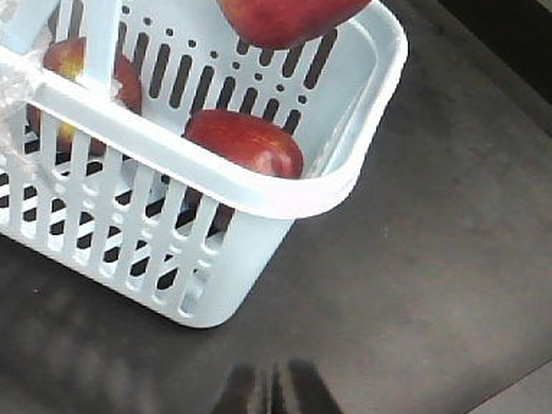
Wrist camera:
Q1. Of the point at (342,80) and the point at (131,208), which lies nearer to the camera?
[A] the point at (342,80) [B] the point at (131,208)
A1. [B]

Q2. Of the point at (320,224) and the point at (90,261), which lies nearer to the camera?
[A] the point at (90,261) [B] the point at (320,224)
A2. [A]

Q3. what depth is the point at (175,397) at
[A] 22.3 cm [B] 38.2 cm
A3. [B]

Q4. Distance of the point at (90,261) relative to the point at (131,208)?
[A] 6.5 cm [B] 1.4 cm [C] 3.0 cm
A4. [A]

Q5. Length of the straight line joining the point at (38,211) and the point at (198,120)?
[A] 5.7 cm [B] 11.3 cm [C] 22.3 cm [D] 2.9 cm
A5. [B]

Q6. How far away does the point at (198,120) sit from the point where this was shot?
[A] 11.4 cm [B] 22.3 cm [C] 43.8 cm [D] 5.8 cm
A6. [C]

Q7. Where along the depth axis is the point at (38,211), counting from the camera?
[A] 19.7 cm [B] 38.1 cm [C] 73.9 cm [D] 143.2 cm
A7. [B]

